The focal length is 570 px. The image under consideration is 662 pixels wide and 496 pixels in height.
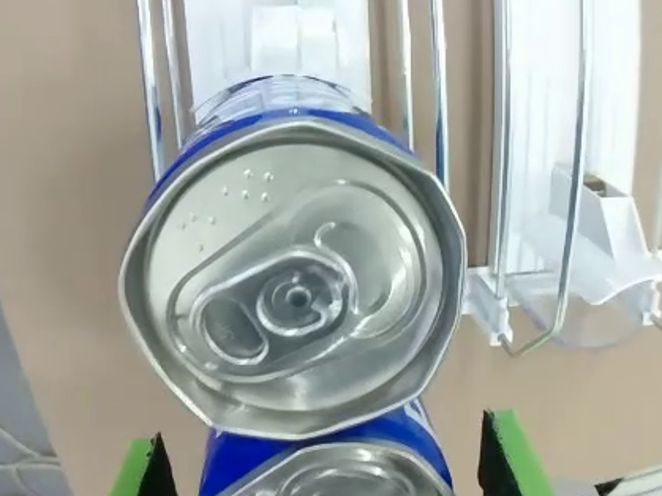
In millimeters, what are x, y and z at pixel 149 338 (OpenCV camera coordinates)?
(-27, 13, 81)

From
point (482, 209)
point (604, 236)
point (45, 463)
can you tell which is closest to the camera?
point (604, 236)

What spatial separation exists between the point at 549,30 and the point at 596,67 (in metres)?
0.026

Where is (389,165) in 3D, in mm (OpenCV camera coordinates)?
(8, -11, 79)

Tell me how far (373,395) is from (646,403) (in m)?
0.274

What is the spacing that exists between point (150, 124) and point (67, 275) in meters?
0.076

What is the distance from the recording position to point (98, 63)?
19.5 cm

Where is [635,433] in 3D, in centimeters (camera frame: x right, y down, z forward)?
(18.3, 10.9, 29.8)

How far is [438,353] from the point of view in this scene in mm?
89

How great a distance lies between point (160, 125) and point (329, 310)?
147 millimetres

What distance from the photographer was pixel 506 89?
0.684ft

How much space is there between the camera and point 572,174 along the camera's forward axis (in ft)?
0.715

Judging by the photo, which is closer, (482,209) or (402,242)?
(402,242)

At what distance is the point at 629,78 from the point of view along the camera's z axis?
211 millimetres

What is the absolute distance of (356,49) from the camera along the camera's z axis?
0.647ft

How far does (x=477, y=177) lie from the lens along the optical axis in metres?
0.225

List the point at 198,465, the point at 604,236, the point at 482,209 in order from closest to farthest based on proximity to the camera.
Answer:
the point at 604,236 < the point at 482,209 < the point at 198,465

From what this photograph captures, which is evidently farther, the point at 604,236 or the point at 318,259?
the point at 604,236

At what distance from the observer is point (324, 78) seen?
0.198 meters

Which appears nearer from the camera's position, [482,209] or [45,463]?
[482,209]

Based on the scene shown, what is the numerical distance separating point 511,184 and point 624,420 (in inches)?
6.81

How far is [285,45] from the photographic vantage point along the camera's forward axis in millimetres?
193
